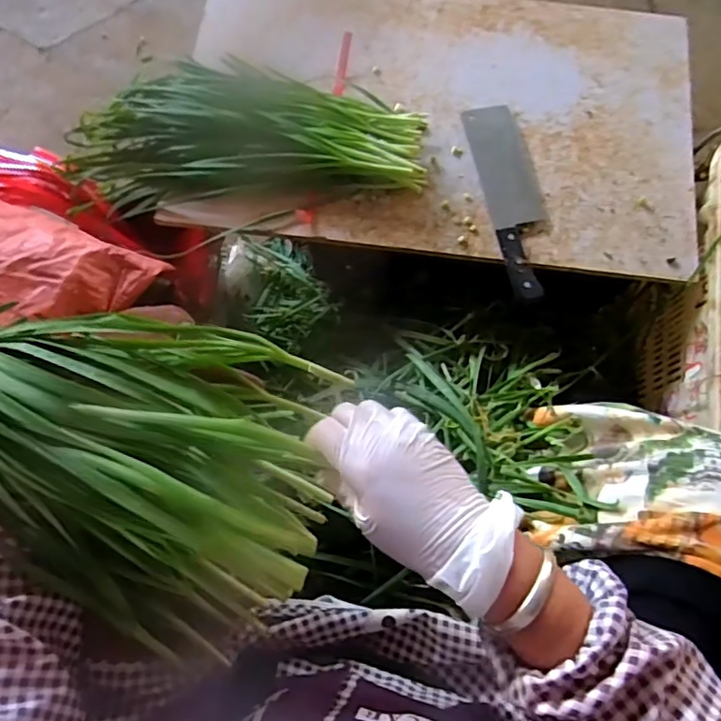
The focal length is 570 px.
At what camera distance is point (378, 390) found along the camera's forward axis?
694mm

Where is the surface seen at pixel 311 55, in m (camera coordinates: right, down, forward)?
(-0.065, -0.400, 0.745)

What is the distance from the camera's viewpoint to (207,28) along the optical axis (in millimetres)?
781

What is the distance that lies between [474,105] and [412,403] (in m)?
0.402

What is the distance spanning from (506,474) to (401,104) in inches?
19.28

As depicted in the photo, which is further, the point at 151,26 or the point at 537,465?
the point at 151,26

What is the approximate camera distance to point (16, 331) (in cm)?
40.1

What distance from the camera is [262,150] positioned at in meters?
0.685

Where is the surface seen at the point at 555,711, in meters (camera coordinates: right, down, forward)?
(0.105, 0.188, 0.305)

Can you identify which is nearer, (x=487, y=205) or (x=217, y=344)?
(x=217, y=344)

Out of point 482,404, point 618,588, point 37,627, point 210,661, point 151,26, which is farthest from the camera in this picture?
point 151,26

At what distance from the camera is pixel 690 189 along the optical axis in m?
0.708

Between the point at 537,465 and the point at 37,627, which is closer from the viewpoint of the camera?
the point at 37,627

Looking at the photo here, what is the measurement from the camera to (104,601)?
1.300ft

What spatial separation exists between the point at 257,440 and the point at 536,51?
707 millimetres

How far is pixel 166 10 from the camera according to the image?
4.008 feet

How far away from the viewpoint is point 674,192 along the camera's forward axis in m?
0.709

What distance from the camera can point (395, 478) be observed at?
0.337m

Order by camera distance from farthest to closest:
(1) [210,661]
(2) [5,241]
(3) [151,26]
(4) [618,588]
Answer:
1. (3) [151,26]
2. (2) [5,241]
3. (1) [210,661]
4. (4) [618,588]

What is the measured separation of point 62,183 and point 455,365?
608mm

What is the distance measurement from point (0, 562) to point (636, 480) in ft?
1.641

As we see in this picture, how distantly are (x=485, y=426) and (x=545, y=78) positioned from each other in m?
0.478

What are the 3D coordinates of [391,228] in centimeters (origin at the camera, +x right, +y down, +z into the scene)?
(3.9, -16.2, 69.7)
